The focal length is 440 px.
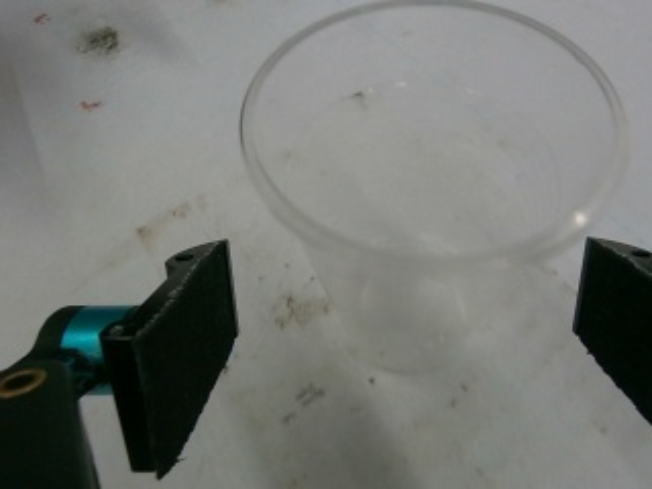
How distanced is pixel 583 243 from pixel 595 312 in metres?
0.085

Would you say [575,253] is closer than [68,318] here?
No

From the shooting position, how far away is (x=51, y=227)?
0.195 m

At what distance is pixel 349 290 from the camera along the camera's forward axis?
16.5 cm

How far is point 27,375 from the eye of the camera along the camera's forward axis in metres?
0.064

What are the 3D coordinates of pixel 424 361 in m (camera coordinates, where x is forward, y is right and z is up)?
(0.148, 0.034, -0.040)

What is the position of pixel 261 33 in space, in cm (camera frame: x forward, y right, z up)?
(25.5, -3.6, 12.1)

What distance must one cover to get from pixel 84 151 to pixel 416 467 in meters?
0.199

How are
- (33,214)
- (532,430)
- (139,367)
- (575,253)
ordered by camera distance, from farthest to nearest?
(33,214), (575,253), (532,430), (139,367)

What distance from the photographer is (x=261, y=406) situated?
0.146 metres

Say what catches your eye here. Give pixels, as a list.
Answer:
- clear plastic cup [437,192]

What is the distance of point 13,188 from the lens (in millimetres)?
209

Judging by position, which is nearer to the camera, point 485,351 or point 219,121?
point 485,351

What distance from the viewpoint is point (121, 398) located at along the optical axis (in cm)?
6.9

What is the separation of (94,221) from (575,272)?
0.195 metres

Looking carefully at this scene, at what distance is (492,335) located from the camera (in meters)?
0.150

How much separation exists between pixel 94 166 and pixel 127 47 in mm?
89

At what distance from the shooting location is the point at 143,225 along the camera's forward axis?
0.191 metres
